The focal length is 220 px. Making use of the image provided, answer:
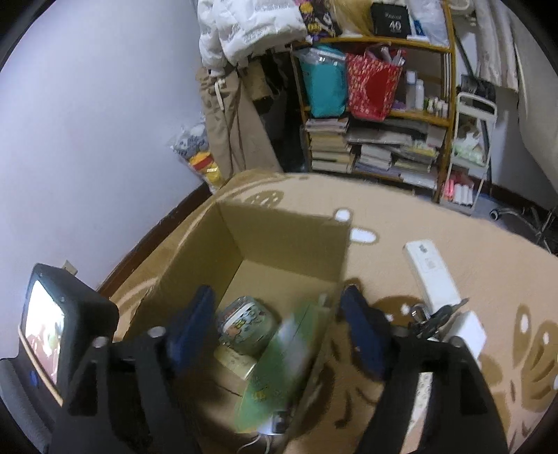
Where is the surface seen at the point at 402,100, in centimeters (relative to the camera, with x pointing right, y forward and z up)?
(53.9, 68.3, 56.3)

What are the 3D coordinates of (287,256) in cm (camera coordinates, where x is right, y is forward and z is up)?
(1.1, 24.5, -2.8)

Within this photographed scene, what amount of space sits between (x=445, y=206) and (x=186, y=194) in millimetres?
1385

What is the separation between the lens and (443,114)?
0.59 meters

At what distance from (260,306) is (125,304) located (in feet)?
0.90

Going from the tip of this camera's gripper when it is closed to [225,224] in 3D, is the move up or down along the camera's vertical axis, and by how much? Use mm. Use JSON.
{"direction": "up", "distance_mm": 44}

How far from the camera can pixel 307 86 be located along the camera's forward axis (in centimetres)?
74.3

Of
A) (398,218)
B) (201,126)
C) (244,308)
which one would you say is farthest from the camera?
(201,126)

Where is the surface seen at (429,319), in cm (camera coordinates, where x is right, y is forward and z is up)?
(16.5, 17.6, -9.5)

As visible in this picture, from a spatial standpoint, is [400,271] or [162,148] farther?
[162,148]

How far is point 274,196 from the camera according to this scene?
0.42 meters

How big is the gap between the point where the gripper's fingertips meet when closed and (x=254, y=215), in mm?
102

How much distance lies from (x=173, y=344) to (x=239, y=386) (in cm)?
16.8

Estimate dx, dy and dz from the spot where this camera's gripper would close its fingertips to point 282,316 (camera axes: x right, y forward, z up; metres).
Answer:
(0.004, 0.103, -0.059)

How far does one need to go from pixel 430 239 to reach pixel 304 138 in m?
0.84

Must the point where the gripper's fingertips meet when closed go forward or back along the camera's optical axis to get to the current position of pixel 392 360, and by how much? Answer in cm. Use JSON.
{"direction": "back", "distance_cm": 7.2}

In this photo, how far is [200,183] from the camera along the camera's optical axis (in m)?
1.22

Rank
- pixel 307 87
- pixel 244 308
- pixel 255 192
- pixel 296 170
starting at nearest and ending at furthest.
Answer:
1. pixel 244 308
2. pixel 255 192
3. pixel 307 87
4. pixel 296 170

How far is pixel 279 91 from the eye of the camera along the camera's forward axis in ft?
3.01

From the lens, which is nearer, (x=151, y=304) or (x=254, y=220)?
(x=151, y=304)

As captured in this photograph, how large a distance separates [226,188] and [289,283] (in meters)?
0.32

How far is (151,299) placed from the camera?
6.09 inches

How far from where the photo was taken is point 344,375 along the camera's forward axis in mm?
177

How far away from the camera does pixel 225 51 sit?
0.52 meters

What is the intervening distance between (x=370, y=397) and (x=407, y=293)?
130mm

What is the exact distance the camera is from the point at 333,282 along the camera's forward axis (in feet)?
0.82

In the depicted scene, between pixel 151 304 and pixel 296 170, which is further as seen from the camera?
pixel 296 170
